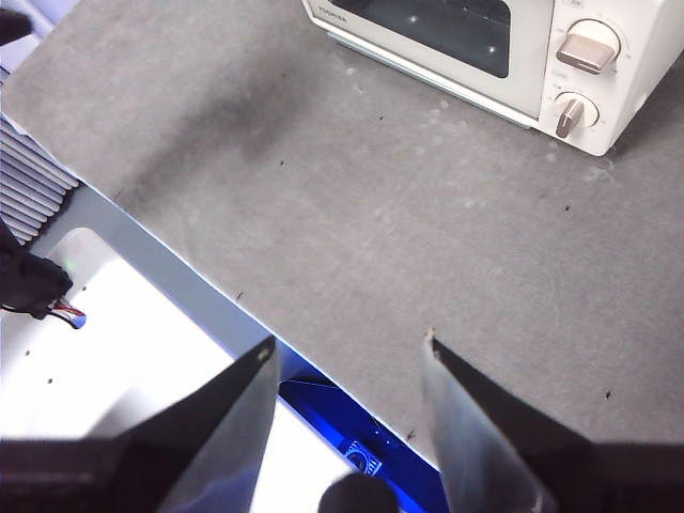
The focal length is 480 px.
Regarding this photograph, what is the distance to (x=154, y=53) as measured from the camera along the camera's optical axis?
65.7 cm

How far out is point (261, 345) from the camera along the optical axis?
11.9 cm

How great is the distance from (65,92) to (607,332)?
72.8 centimetres

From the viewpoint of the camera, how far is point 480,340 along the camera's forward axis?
0.424m

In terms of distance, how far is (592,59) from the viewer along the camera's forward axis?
316mm

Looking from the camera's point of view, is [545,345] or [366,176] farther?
[366,176]

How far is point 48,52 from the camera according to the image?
2.346ft

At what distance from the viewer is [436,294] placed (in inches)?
17.64

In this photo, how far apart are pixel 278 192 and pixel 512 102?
0.254m

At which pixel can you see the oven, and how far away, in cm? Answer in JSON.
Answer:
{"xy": [533, 64], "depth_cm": 38.5}

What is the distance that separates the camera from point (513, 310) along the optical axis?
42.5cm

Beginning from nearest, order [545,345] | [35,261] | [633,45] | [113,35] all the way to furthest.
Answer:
[633,45] < [545,345] < [35,261] < [113,35]

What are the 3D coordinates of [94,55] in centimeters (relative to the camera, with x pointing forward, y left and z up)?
(68.7, 36.3, 28.4)

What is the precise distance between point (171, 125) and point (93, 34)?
0.789ft

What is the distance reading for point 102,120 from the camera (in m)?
0.637

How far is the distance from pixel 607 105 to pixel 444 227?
0.169 m

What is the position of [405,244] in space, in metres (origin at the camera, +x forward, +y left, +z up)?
(0.473, -0.054, 0.011)

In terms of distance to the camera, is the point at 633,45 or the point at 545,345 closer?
the point at 633,45
